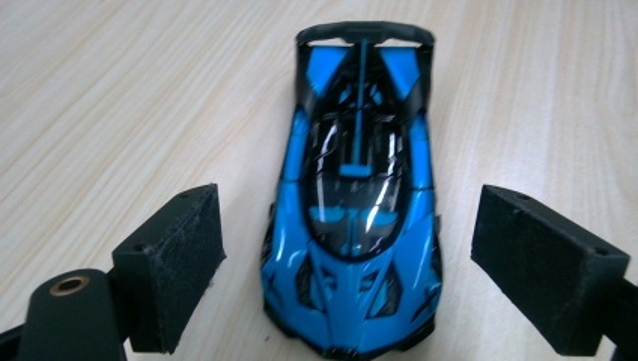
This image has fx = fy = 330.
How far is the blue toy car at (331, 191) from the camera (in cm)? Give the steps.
Real span ~ 6.1 cm
Opposite edges: (277, 191), (432, 191)
Span in the image = 432 - 277 = 155 px
Distance from the camera = focal length * real span / span in the image = 330 * 6.1 / 155 = 13.0 cm
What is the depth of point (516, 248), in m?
0.082
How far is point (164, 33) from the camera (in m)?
0.224
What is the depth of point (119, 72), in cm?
20.9
